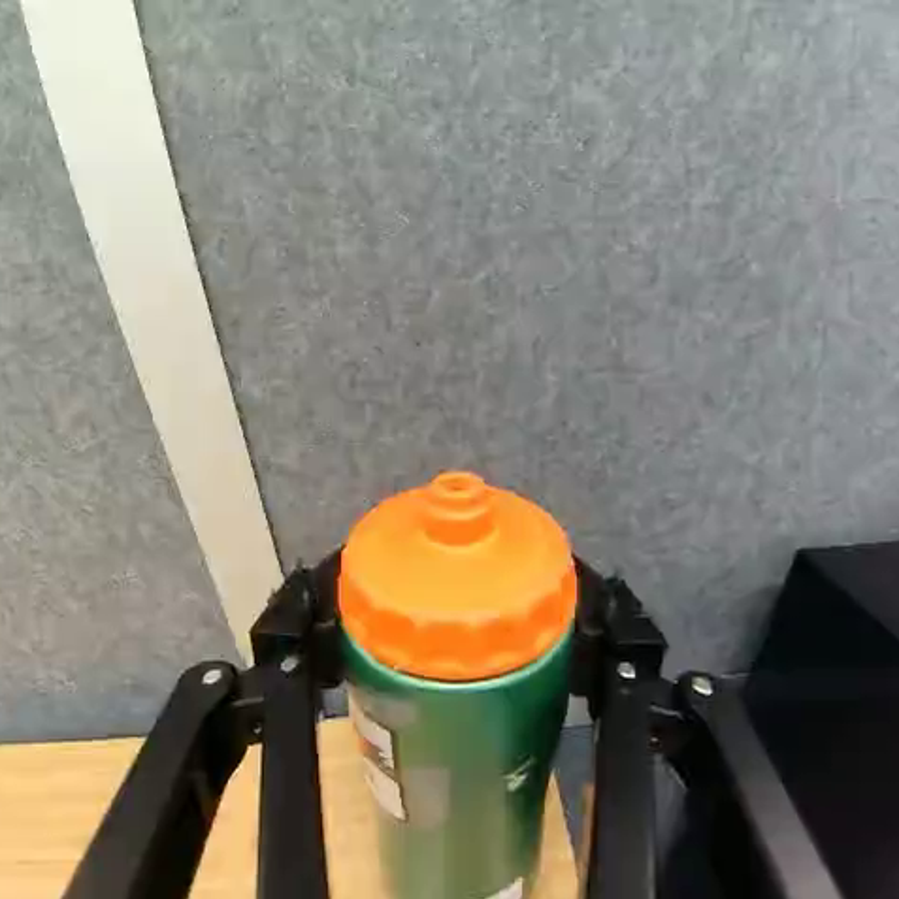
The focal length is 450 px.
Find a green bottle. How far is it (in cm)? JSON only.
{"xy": [458, 585], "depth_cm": 10.8}
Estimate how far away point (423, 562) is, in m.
0.113
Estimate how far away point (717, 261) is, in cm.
21.9
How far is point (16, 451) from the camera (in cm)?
22.8
